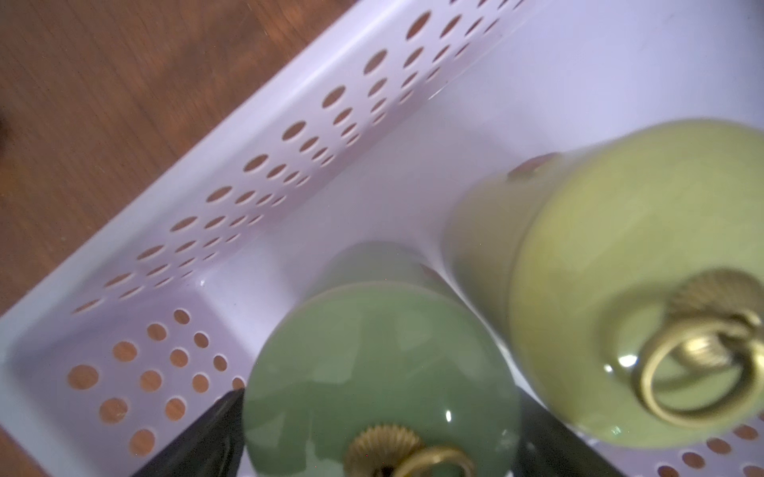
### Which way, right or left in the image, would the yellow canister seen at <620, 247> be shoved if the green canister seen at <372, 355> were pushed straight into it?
right

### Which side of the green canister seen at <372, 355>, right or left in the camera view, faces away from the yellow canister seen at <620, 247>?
left

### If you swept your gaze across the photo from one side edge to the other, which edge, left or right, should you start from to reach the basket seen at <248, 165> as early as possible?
left

